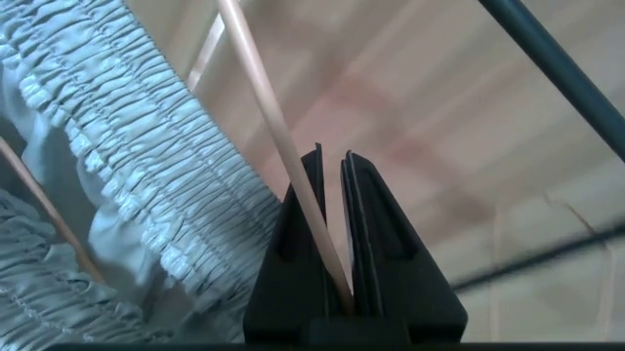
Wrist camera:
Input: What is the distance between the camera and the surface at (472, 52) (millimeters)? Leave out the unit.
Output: 567
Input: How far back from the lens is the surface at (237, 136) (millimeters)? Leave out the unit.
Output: 858
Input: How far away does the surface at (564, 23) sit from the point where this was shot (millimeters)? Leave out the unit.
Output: 486
